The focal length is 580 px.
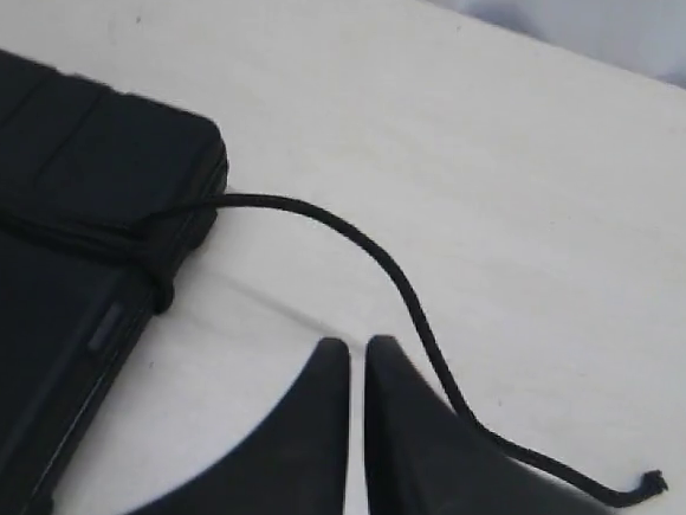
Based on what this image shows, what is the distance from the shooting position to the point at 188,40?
0.461 m

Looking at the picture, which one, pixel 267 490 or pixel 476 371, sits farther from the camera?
pixel 476 371

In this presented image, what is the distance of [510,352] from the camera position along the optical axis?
0.349 meters

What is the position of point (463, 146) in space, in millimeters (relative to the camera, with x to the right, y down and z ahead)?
(88, -82, 428)

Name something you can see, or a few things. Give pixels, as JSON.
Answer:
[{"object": "cord", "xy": [376, 250]}]

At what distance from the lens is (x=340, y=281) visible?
36.4 cm

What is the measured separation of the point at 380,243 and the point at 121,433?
7.36 inches

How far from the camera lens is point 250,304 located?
0.350 metres

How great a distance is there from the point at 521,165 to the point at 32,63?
12.86 inches

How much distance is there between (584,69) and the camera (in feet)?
1.587

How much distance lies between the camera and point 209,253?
0.366m

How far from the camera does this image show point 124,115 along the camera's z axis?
0.333 metres

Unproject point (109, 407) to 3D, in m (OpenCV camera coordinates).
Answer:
(-0.124, 0.080, 0.312)

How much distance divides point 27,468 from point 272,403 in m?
0.119

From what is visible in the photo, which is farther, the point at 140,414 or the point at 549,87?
the point at 549,87

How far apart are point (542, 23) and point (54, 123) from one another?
0.387 m

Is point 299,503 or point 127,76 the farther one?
point 127,76

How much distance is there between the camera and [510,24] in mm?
503
